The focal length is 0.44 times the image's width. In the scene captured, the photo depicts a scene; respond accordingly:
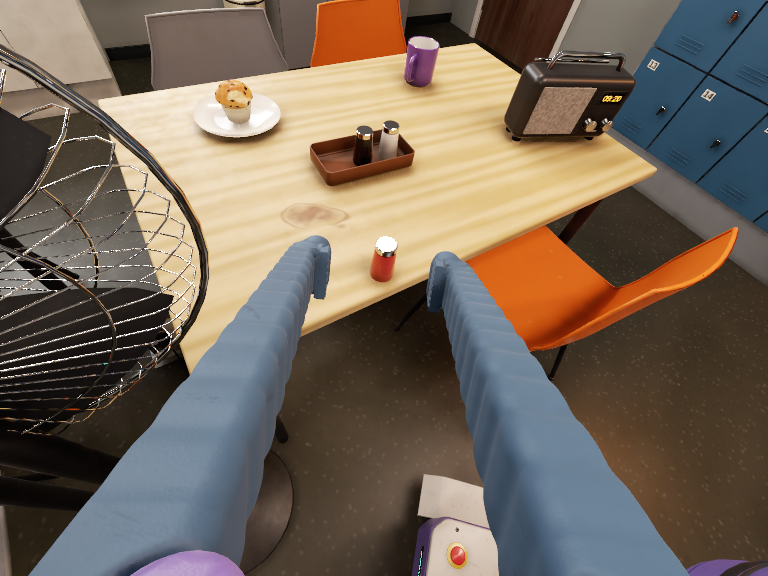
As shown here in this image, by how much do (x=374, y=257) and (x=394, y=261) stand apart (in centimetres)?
3.2

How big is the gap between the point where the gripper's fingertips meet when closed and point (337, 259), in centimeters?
30.6

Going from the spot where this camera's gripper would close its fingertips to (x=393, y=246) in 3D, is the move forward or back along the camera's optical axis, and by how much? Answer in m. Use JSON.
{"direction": "forward", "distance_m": 0.230}

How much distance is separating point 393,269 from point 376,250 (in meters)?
0.051

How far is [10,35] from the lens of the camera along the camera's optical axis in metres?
1.542

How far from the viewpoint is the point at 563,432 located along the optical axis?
90 millimetres

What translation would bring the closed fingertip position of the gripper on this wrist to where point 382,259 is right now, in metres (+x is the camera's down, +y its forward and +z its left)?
(-0.030, 0.235, -0.001)

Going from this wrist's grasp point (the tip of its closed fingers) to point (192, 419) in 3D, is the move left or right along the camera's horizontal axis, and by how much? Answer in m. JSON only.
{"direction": "left", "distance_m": 0.039}

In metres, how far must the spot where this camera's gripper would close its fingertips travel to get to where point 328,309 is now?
0.256

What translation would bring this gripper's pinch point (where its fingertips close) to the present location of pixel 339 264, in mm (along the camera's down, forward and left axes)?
(-26, 289, 71)

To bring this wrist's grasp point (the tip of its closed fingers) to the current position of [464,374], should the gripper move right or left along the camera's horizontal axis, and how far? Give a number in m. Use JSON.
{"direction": "right", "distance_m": 0.038}

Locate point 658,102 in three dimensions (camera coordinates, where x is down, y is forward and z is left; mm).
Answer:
(-960, 1836, -1421)

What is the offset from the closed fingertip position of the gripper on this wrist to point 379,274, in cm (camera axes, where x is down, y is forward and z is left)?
(-0.8, 26.3, 0.4)

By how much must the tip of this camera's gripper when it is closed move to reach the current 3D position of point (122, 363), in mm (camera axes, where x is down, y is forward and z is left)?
(90, 59, 263)

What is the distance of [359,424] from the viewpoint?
116.1 cm

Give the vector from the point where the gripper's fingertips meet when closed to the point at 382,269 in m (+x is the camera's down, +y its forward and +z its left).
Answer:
(-0.016, 0.252, -0.001)

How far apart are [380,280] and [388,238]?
0.241 ft

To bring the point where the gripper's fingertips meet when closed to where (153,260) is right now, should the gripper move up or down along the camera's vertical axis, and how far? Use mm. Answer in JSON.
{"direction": "up", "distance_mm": 30}

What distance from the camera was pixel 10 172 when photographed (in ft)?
0.601

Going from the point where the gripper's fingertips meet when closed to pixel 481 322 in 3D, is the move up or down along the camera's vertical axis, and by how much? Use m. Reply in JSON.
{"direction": "down", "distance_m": 0.029}
